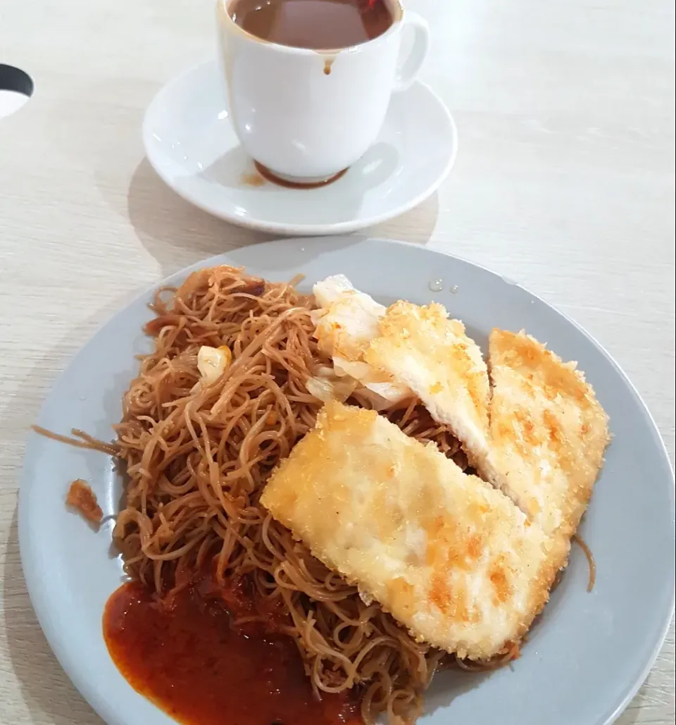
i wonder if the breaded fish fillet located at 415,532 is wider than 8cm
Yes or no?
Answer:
no
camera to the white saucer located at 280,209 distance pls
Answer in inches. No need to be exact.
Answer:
Roughly 17in from the viewpoint.
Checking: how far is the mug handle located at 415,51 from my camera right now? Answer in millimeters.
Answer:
Roughly 443mm.
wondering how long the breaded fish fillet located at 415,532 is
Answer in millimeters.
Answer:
104mm or so.
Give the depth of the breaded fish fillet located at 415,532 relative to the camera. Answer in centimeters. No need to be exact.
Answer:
It's roughly 34cm from the lens.
